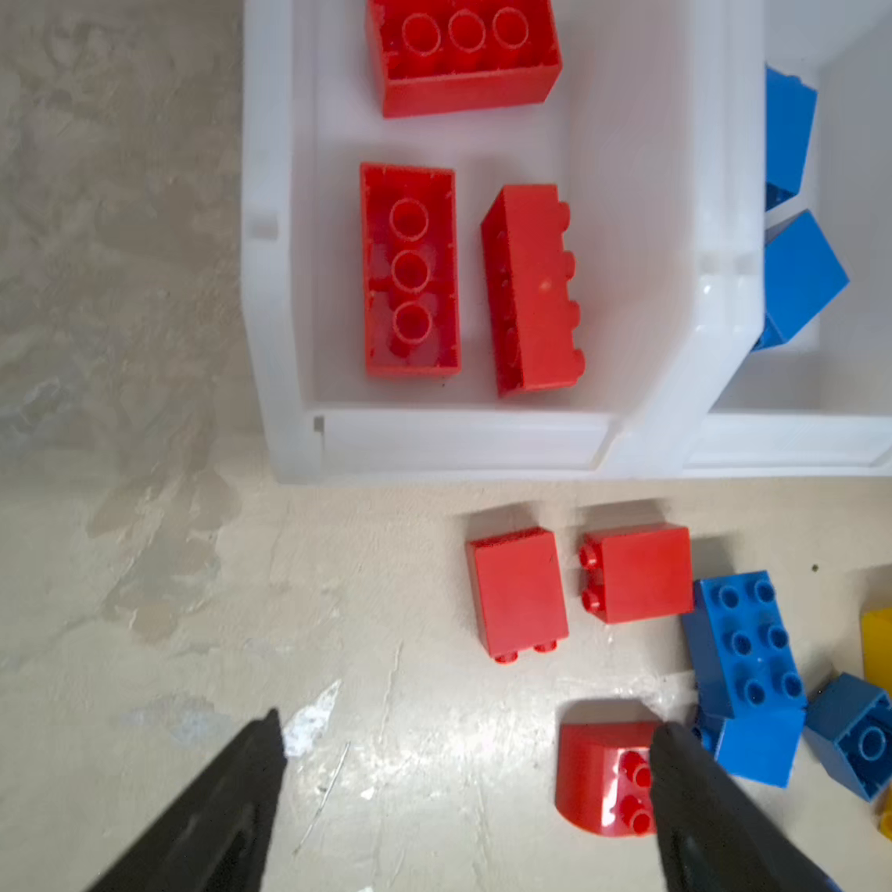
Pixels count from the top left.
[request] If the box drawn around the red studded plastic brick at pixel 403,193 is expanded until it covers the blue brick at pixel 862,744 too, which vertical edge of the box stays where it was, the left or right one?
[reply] Left
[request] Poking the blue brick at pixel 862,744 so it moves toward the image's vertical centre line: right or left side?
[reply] Right
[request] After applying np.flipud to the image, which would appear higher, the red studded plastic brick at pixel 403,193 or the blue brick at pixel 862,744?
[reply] The blue brick
